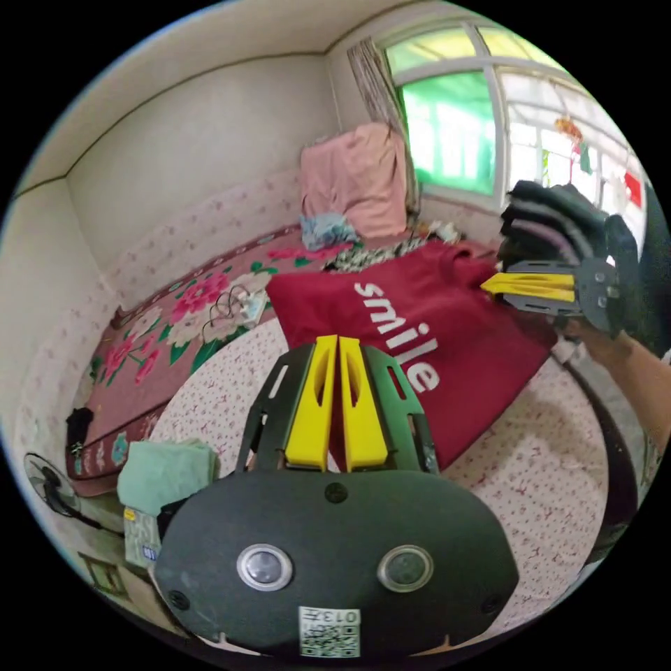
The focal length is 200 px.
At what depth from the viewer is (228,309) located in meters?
0.79

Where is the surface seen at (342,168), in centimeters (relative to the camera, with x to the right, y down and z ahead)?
(2.6, -110.9, 99.2)

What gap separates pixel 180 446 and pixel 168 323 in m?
1.01

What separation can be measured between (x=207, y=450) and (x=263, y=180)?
2.01 m

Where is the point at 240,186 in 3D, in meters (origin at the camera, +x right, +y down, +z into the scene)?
(-0.867, -1.347, 1.303)

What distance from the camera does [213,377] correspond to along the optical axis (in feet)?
1.63

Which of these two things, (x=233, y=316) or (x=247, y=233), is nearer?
(x=233, y=316)

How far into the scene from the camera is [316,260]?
1.07 meters

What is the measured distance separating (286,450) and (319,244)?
126.3 centimetres

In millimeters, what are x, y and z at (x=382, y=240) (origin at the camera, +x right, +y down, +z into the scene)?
(269, -610, 1107)

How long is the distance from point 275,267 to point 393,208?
2.801ft

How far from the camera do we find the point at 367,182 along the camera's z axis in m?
1.01

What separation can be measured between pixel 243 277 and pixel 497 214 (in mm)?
1546

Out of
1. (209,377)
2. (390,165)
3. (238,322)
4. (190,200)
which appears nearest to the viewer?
(209,377)

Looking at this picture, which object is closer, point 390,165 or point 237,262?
point 390,165

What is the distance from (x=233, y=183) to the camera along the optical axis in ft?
4.10

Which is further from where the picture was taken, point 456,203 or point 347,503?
point 456,203

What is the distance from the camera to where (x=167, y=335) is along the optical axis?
841mm

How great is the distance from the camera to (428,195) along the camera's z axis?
3.567 feet

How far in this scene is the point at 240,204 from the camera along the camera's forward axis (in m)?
1.39

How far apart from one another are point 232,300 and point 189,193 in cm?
135.0

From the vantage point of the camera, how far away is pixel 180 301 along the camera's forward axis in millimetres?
1093

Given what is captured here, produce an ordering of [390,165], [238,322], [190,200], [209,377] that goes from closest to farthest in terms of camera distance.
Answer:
[209,377] < [238,322] < [390,165] < [190,200]
